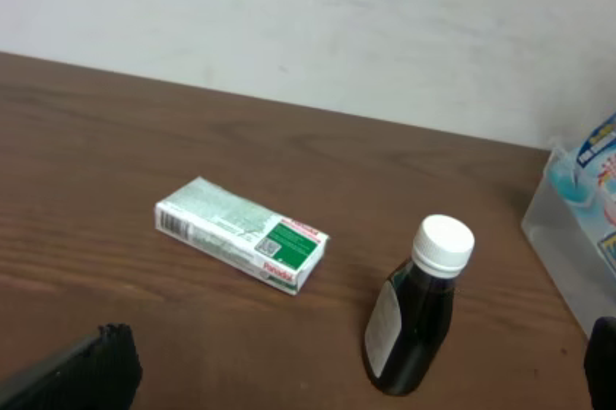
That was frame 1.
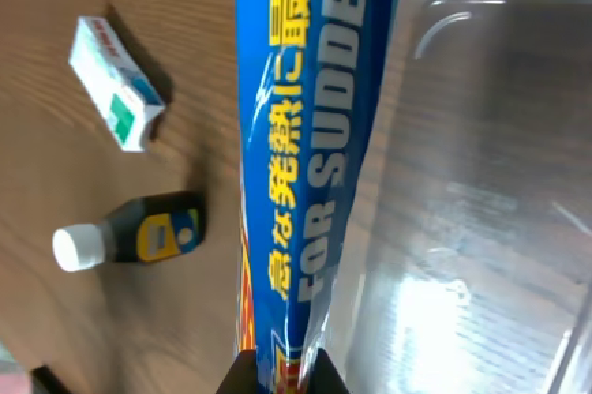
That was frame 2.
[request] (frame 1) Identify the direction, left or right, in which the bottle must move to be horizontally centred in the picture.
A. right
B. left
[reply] B
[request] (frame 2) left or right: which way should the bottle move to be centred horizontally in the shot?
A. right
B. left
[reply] A
